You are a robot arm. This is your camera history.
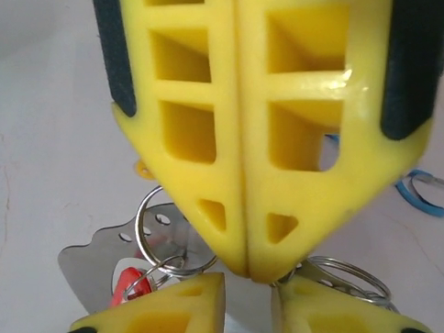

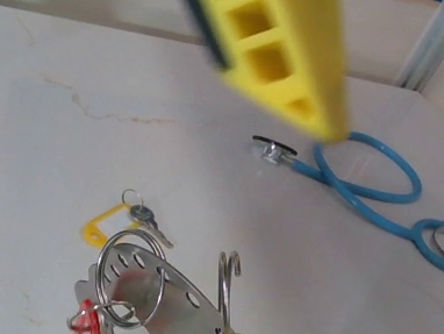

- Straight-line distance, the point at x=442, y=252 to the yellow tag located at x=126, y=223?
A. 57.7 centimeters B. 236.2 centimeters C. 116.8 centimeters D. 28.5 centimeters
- D
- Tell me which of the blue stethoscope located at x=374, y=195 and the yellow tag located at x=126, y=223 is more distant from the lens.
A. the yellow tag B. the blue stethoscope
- B
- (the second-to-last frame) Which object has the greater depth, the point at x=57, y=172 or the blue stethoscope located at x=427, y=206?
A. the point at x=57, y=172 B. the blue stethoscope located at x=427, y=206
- B
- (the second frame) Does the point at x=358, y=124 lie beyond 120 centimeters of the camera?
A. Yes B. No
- B
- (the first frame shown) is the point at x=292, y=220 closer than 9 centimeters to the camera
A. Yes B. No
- A
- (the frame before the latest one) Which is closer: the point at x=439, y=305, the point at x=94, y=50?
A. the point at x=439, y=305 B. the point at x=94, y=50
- A
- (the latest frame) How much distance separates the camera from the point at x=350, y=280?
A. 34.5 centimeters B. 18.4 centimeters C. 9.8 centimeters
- A
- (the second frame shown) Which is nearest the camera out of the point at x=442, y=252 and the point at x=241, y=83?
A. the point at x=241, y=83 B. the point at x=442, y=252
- A
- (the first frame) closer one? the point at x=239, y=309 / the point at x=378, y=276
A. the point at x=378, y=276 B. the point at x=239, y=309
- B
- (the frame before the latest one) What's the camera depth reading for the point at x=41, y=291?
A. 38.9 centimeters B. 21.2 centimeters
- B
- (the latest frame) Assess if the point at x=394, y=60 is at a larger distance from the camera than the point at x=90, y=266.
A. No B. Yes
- B
